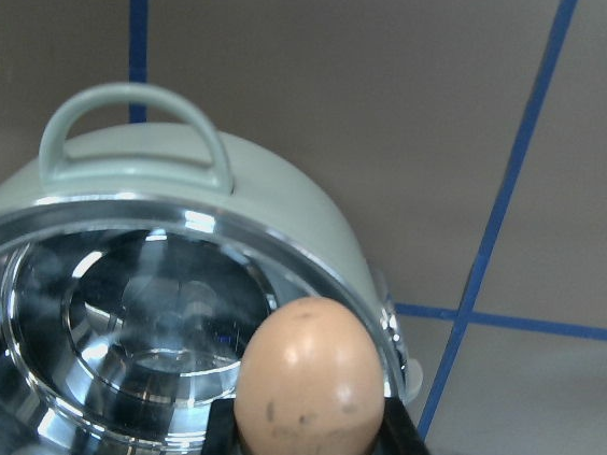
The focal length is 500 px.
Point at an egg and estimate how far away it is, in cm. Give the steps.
Location: (309, 402)
Endpoints: (235, 400), (383, 400)
Size in pixels = 383 − 235 = 148 px
Actual size ≈ 4.2 cm
Depth = focal length × actual size ÷ size in pixels = 500 × 4.2 ÷ 148 = 14.2 cm
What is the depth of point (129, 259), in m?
0.295
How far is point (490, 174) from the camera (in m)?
0.303
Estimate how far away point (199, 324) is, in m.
0.315
